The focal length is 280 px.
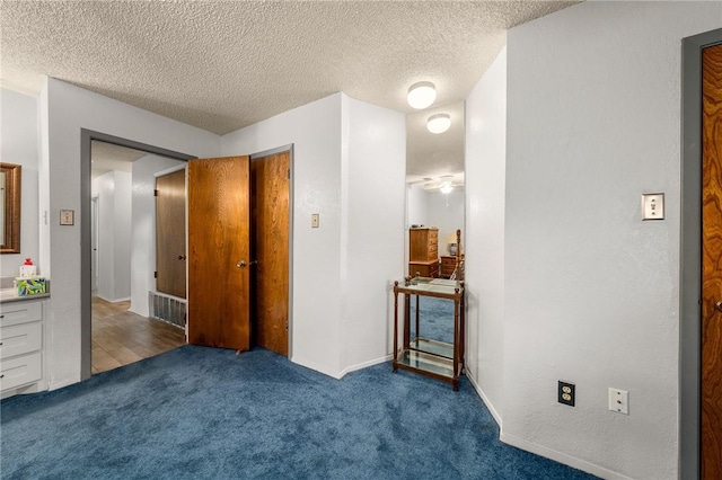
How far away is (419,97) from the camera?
2092 millimetres

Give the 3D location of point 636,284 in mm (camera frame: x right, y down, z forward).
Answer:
(1258, 203, 1288)

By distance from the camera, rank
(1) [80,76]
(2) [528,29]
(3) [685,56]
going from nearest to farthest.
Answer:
(3) [685,56], (2) [528,29], (1) [80,76]

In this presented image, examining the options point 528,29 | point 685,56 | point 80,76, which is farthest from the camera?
point 80,76

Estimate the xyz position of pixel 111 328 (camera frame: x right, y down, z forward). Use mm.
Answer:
(-3030, 1074, 3426)

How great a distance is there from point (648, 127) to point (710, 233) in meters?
0.51

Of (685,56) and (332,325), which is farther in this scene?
(332,325)

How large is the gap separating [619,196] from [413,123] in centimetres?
228

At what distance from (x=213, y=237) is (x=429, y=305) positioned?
311cm

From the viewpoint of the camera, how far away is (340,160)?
2283 millimetres

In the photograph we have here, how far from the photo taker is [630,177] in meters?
1.30

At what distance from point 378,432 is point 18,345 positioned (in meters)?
2.51

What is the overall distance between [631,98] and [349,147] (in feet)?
5.57

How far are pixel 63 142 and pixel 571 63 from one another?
3.39 metres

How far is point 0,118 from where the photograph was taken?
2211 millimetres

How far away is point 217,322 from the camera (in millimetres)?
2869

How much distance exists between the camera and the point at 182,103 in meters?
2.48

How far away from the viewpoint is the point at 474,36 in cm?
163

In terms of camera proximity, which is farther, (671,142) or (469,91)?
(469,91)

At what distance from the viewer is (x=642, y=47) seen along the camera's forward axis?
1275 millimetres

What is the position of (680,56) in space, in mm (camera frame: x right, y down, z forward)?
(1367, -784, 1208)

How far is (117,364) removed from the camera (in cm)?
249

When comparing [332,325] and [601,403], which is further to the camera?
[332,325]
